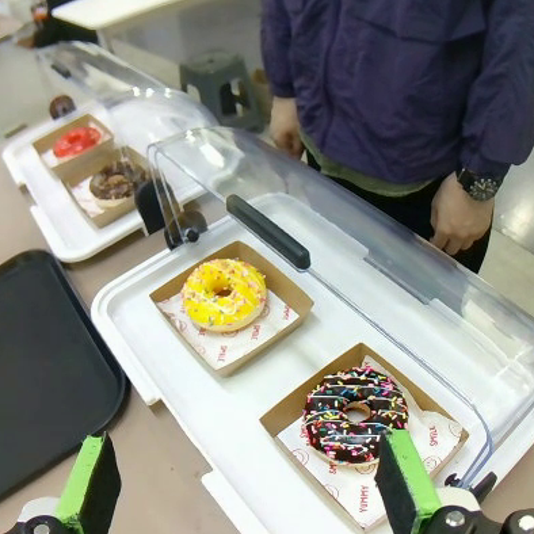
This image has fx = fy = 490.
(1) narrower than 4.2 cm, the sprinkled donut seen at (225, 293)?
Solution: no
(2) depth of the black tray
Answer in cm. Digits only.
Solution: 53.4
(3) which one closer to camera, the sprinkled donut seen at (225, 293) or the chocolate donut seen at (363, 391)?
Solution: chocolate donut
